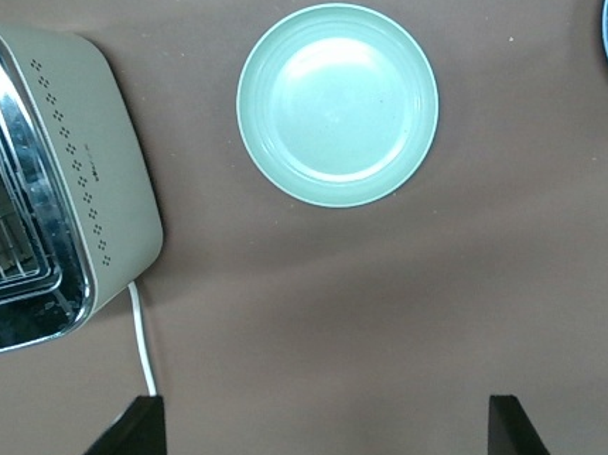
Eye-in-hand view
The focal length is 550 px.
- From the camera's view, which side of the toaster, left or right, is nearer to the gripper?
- right
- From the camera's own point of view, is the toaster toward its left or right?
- left
